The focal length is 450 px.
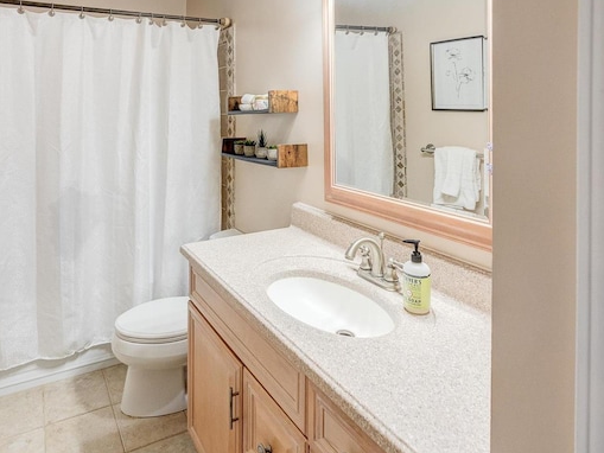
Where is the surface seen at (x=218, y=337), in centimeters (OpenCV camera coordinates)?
(-26, 35, 140)

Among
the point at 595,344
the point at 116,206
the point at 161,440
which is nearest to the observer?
the point at 595,344

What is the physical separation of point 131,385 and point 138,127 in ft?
4.24

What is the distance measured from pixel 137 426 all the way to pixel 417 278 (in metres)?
1.60

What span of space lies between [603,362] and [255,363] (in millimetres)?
892

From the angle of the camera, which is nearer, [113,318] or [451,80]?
[451,80]

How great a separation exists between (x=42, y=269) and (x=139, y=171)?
0.69 metres

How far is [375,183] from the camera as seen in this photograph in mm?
1547

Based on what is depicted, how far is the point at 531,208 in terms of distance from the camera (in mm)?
426

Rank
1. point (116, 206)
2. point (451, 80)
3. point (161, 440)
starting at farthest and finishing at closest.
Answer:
point (116, 206) > point (161, 440) > point (451, 80)

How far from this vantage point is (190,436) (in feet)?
6.15

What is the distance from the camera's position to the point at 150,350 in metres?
1.89

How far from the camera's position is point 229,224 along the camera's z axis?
263 centimetres

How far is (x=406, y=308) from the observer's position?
3.72 feet

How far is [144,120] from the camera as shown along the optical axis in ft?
7.56

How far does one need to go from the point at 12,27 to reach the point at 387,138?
1.78 m

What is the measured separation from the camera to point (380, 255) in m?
1.35

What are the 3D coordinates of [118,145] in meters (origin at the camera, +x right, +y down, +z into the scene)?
(-0.95, -0.42, 2.28)

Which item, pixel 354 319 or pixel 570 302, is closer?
pixel 570 302

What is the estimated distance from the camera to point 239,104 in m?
2.22

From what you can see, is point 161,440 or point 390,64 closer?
point 390,64

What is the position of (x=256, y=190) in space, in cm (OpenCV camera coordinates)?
(-24, -19, 234)

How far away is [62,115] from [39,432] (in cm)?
148
